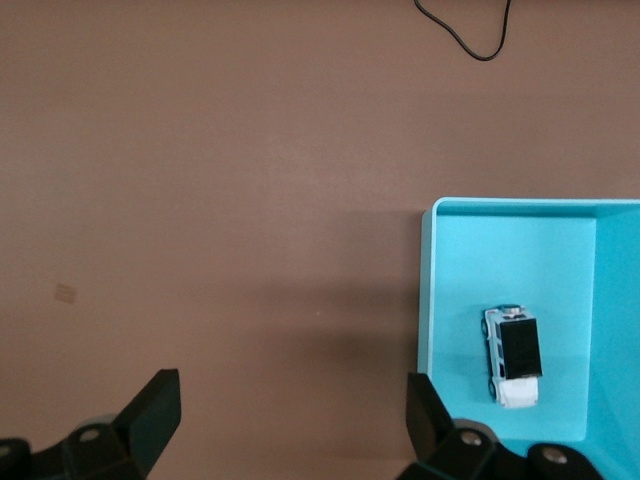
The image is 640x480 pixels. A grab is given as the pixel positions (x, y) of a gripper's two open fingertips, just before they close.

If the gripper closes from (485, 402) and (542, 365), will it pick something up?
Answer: Yes

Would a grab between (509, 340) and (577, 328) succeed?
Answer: No

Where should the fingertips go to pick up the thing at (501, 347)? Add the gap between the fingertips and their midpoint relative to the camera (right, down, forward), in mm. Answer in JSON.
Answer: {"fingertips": [[475, 354], [545, 351]], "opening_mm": 86, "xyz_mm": [237, 141, 485]}

